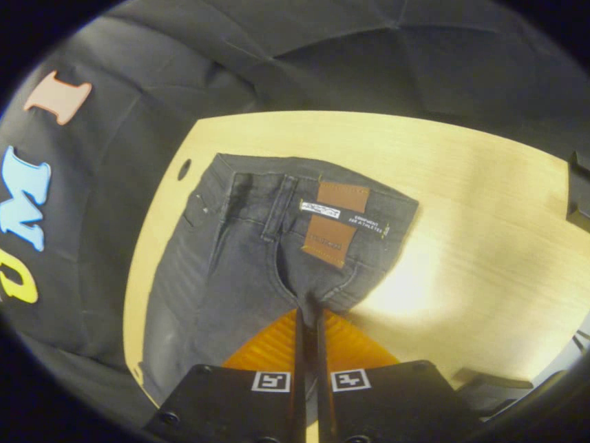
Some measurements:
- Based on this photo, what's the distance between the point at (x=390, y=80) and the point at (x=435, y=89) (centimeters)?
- 11.7 centimeters.
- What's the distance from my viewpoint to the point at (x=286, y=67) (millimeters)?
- 499 millimeters.
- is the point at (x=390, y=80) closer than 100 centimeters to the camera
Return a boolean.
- True
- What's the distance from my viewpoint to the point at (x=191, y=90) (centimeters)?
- 52.6 centimeters.
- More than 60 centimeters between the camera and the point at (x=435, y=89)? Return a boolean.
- False
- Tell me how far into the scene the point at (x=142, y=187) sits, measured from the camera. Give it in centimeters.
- 59.8 centimeters.
